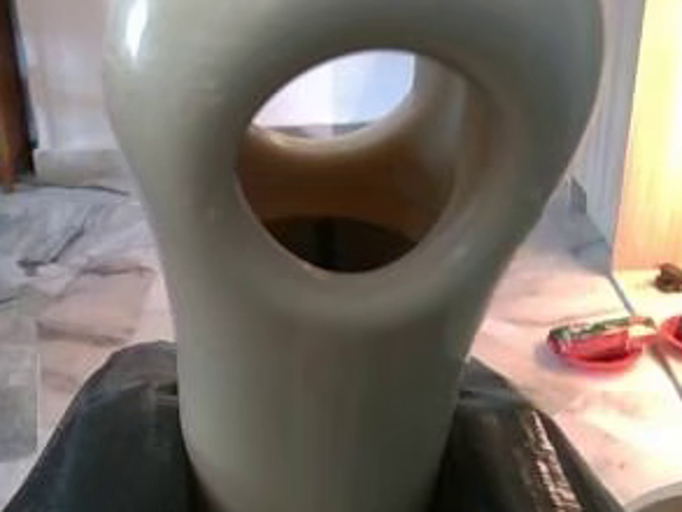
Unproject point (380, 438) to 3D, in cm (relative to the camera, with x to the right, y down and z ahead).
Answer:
(0.3, 1.3, 6.6)

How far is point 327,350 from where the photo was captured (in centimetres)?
6.2

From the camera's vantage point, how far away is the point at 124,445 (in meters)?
0.07

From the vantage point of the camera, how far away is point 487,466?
7.5 cm

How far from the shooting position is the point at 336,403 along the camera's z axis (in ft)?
0.21

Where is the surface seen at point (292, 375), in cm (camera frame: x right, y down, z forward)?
(-0.3, 0.8, 6.3)

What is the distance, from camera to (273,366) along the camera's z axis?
0.206 feet

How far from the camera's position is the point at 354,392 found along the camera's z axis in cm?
6.3

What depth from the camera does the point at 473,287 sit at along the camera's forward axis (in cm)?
6.6

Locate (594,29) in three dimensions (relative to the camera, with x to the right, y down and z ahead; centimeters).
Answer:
(1.8, -1.6, 7.0)

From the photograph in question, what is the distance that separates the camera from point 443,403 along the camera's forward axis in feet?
0.23

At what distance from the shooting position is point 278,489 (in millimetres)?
68
